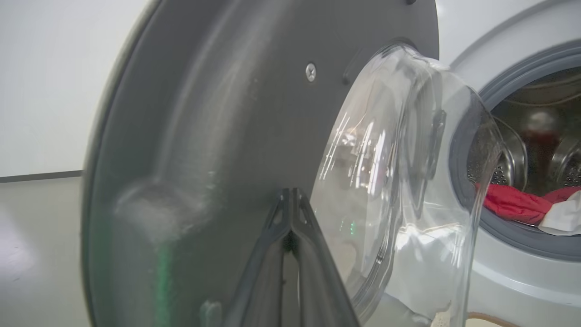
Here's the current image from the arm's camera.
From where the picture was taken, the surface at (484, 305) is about 0.441 m away.
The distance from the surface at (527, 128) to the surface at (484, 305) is 0.368 m.
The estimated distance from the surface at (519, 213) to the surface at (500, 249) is 0.078 m.
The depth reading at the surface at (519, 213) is 0.403 m.
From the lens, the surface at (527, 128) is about 0.387 m away.
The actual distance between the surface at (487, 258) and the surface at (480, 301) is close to 0.111 m.
